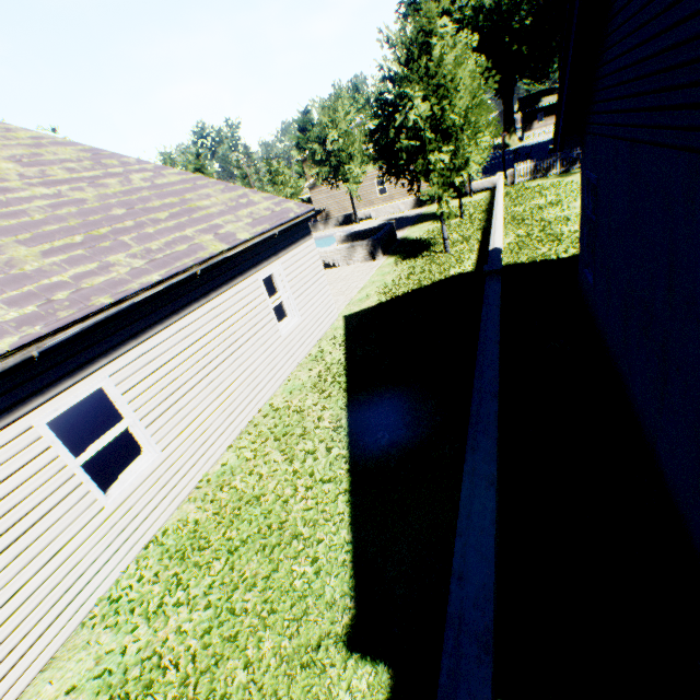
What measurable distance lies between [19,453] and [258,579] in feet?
10.7

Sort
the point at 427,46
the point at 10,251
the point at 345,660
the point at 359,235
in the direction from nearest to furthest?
1. the point at 345,660
2. the point at 10,251
3. the point at 427,46
4. the point at 359,235

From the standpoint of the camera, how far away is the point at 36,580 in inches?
166

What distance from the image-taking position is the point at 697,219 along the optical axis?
9.66 ft

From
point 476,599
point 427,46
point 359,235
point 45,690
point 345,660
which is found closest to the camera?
point 476,599

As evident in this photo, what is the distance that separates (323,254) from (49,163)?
11.9 meters

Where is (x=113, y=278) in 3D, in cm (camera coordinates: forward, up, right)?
(528, 108, -357)

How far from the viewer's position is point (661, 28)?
11.1 feet

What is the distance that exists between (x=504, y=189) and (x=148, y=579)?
27147mm

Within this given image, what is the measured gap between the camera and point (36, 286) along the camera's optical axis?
15.3ft

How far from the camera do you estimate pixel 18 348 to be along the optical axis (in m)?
4.01

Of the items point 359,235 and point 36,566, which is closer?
point 36,566

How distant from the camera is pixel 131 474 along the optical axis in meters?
5.35

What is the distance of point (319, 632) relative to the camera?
147 inches

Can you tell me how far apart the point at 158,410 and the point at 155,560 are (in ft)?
7.25

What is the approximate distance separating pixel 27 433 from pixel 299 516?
356 centimetres

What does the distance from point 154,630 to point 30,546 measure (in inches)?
70.9

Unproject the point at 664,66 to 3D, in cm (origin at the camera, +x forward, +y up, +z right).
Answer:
(335, 272, 301)

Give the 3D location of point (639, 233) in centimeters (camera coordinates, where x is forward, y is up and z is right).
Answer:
(430, 143, 355)

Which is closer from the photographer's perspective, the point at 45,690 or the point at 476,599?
the point at 476,599

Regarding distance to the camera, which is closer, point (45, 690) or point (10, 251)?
point (45, 690)

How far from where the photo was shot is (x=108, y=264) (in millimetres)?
5461

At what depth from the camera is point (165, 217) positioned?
6996 mm
